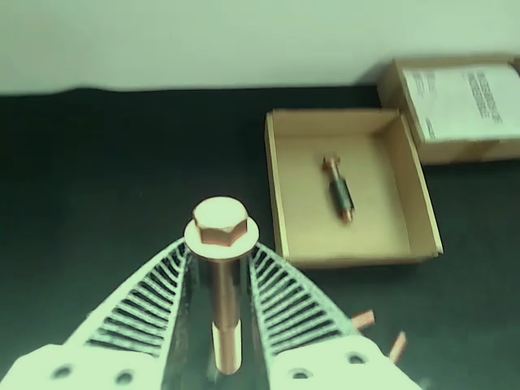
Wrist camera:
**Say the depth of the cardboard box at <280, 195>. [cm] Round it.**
36 cm.

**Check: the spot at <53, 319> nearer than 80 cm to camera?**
Yes.

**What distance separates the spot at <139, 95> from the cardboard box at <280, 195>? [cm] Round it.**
20 cm.

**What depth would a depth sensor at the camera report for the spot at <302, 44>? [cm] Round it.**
41 cm.

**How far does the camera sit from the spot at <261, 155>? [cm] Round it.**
41 cm.

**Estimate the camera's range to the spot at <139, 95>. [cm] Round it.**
41 cm.

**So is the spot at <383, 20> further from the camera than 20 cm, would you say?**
Yes.

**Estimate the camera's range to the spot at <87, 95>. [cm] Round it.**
41 cm.

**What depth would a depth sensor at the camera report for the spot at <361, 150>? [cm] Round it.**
42 cm.

